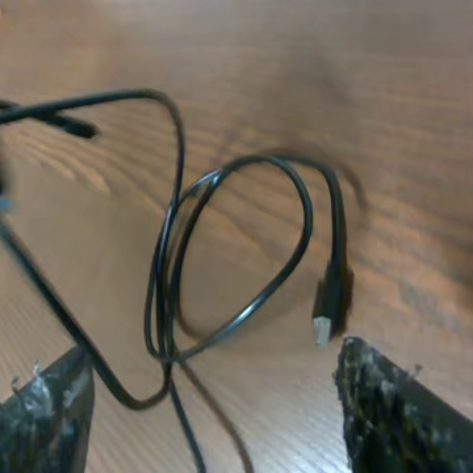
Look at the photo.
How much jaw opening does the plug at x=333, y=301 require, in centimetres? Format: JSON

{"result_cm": 1.7}

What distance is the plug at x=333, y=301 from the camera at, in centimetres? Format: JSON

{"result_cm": 21.4}

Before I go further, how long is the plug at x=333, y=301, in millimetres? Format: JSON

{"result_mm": 43}

